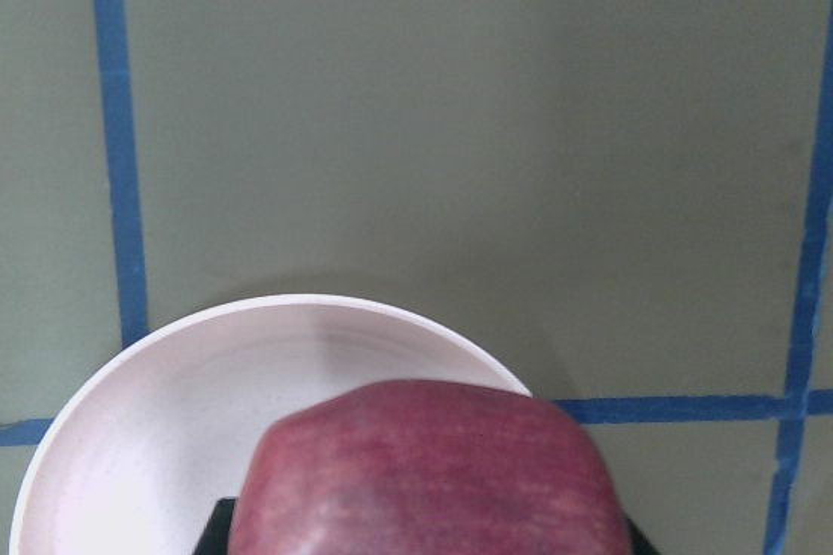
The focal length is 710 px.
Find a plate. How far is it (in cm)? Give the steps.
Pixel: (150, 444)
Edges: (11, 536), (423, 318)
Size in pixels = sqrt((423 - 11)**2 + (536 - 318)**2) = 466 px
Physical size ~ 15.4 cm
Distance = focal length * physical size / size in pixels = 710 * 15.4 / 466 = 23.5 cm
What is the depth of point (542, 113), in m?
0.24
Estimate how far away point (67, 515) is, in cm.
24.5
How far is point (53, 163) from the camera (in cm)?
23.6
